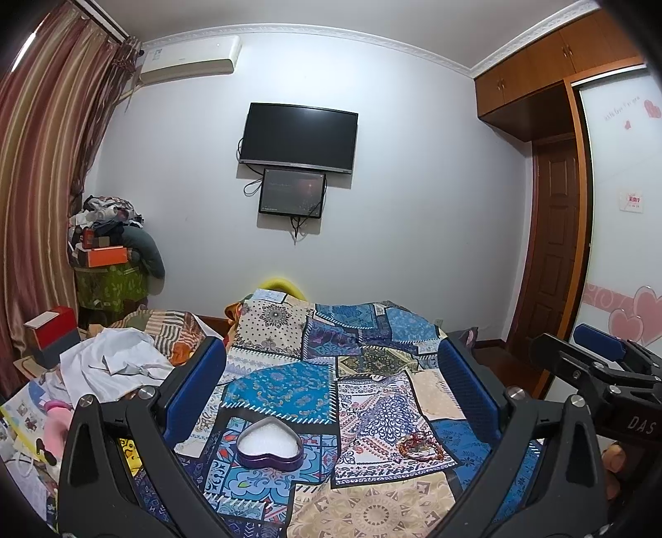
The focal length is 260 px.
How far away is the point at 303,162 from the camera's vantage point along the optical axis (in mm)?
1491

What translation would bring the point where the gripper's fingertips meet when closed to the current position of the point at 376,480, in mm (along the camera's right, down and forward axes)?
(55, 229, 98)

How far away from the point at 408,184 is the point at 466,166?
567 millimetres

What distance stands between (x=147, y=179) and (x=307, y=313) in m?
1.577

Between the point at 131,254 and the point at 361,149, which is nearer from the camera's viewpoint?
the point at 131,254

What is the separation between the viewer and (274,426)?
35.0 cm

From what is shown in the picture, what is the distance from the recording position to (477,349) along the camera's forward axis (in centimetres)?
196.2

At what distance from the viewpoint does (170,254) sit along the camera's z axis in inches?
60.41

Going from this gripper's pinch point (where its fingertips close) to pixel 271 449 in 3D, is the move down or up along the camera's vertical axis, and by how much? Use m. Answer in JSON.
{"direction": "down", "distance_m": 0.234}

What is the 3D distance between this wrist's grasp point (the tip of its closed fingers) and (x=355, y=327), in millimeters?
862

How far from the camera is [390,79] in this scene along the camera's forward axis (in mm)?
1511

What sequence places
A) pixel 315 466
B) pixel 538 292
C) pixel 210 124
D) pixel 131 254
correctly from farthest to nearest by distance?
pixel 538 292 > pixel 210 124 > pixel 131 254 > pixel 315 466

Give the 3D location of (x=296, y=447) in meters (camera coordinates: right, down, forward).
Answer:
(-0.053, 0.271, 0.308)

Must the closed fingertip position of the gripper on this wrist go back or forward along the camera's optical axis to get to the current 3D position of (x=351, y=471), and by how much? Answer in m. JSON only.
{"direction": "forward", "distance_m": 0.122}

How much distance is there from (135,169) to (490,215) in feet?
9.330

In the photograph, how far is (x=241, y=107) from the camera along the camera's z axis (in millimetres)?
1430

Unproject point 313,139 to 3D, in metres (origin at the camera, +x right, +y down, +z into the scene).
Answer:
(-0.120, -0.812, 1.473)

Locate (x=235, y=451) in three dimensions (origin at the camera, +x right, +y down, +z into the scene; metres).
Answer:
(-0.148, 0.283, 0.294)

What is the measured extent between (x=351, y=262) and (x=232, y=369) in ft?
3.929

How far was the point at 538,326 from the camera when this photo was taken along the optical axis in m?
1.544

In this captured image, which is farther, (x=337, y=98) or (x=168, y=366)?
(x=337, y=98)

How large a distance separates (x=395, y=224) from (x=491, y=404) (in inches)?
67.63

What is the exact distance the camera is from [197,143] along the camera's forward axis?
56.47 inches

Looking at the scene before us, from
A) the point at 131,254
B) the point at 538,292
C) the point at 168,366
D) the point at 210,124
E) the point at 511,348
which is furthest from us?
the point at 511,348

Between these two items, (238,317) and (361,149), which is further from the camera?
(361,149)

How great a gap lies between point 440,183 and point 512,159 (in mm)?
928

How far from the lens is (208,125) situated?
142.1cm
